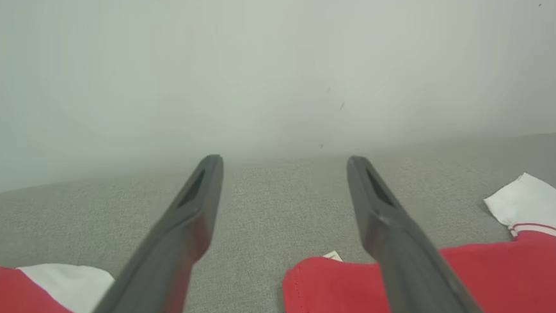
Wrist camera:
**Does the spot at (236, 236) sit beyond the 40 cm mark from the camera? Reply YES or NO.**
NO

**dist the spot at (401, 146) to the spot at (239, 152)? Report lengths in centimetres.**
35.6 cm

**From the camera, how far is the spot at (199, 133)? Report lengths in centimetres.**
55.1 cm

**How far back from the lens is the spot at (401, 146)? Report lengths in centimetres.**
69.3 cm

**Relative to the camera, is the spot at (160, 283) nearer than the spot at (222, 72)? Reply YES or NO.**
YES

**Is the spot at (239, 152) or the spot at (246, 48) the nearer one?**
The spot at (246, 48)

